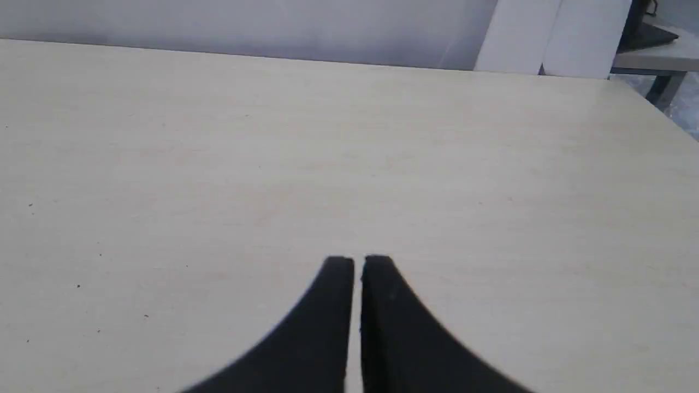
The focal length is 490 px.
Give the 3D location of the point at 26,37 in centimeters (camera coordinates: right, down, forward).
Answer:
(-42.3, -19.3, 64.1)

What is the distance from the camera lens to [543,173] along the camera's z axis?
502 mm

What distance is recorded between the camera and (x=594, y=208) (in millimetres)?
461

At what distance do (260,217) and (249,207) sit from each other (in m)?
0.017

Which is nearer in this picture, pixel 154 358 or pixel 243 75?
pixel 154 358

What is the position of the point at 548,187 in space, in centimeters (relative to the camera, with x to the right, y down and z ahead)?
(19.4, 0.3, 48.0)

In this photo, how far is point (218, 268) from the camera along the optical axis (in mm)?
342

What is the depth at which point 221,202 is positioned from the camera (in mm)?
402

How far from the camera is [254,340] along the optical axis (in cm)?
29.8

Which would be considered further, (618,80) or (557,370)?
(618,80)

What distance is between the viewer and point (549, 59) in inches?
28.52

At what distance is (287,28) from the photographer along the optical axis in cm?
66.9

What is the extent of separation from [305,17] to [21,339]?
0.512 metres

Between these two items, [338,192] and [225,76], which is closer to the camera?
[338,192]

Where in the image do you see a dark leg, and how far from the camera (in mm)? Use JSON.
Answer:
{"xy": [661, 87], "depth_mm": 936}

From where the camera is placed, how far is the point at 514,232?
41.5 centimetres

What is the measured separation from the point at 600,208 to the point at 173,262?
0.380 meters

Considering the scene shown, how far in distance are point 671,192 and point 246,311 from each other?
441mm
